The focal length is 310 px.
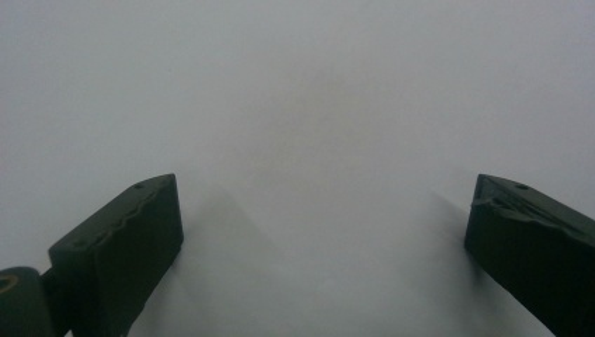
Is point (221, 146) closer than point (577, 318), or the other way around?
point (577, 318)

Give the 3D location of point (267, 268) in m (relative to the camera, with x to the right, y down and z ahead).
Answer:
(-0.009, 0.031, 0.094)

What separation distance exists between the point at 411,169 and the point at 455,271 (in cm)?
3.6

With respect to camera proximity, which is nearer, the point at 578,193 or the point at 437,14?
the point at 578,193

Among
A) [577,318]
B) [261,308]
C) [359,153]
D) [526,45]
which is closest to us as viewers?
[577,318]

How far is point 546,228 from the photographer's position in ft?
0.204

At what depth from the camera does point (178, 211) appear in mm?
91

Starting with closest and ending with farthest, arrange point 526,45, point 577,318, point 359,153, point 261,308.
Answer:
point 577,318 → point 261,308 → point 359,153 → point 526,45

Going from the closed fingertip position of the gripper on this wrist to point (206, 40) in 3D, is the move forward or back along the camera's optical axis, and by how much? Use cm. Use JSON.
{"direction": "forward", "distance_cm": 2.5}

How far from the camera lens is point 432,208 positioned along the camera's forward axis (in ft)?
0.337

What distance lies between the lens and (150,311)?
89mm

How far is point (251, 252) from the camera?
9.6 cm

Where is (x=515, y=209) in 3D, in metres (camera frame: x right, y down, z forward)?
(0.052, 0.010, 0.072)

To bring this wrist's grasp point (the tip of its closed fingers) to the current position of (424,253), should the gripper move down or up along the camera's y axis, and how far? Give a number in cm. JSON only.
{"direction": "down", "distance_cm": 2.0}

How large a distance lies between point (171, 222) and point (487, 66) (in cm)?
13.9

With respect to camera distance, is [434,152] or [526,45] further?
[526,45]

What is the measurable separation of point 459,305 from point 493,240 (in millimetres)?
27

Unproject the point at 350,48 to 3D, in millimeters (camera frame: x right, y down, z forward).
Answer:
(24, -53, 135)

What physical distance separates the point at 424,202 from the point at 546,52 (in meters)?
0.098

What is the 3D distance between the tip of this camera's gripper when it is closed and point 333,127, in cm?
2.3

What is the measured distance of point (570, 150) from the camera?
11.3 cm

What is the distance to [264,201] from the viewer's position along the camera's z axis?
10.3 centimetres

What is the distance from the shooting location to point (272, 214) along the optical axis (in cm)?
10.1

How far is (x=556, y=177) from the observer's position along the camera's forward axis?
0.355 ft

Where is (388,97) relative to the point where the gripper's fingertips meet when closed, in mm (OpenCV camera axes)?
(28, -35, 11)
